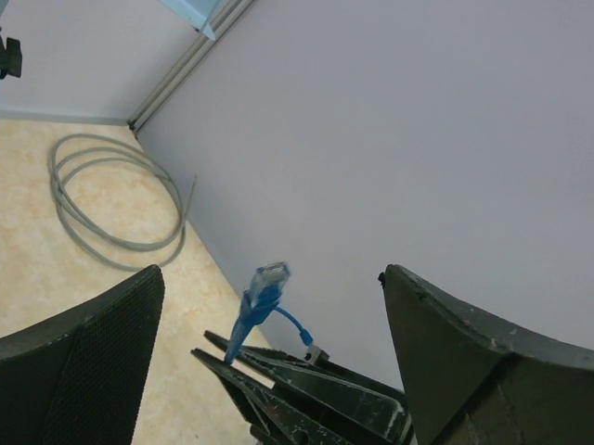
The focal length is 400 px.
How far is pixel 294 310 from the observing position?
897 millimetres

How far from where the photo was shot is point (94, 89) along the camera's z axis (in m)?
0.780

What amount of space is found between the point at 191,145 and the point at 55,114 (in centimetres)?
28.7

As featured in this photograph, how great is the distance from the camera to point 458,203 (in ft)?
2.426

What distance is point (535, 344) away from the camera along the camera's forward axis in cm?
8.0

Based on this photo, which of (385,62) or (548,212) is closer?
(548,212)

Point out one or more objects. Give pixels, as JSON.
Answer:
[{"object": "clear-tipped plug", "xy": [268, 278]}]

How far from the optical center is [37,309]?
1.724 feet

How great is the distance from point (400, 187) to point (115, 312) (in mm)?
721

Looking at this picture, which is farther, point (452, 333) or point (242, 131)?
point (242, 131)

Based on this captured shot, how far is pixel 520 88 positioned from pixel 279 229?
510 mm

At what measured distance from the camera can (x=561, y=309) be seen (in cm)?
70.7

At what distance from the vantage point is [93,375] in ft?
0.285

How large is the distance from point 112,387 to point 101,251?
0.633 meters

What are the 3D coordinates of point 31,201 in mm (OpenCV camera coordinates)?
(-423, -33, 609)

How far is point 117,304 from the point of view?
10.1cm

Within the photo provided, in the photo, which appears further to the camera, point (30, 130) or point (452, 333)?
point (30, 130)

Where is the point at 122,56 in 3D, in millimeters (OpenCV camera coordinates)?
(-337, -322, 752)
